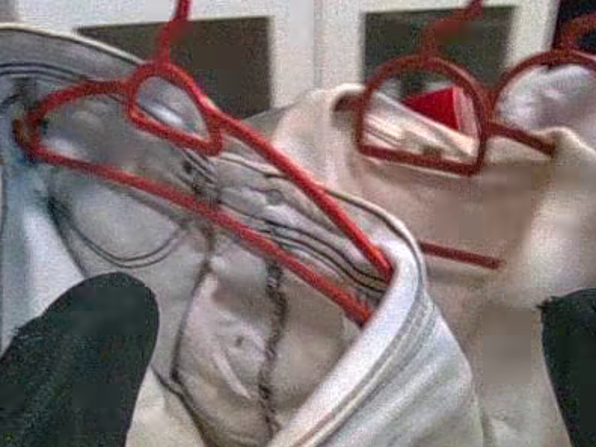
real distance point (414, 405) to point (430, 425): 13mm
point (480, 142) depth value: 332mm
distance to point (396, 153) minus distance to point (430, 425): 136mm
point (20, 366) depth (from camera): 70mm
point (76, 239) observed depth: 352mm
point (414, 405) range from camera: 201mm
point (335, 290) depth value: 271mm
point (396, 153)–point (480, 142) distance: 45mm
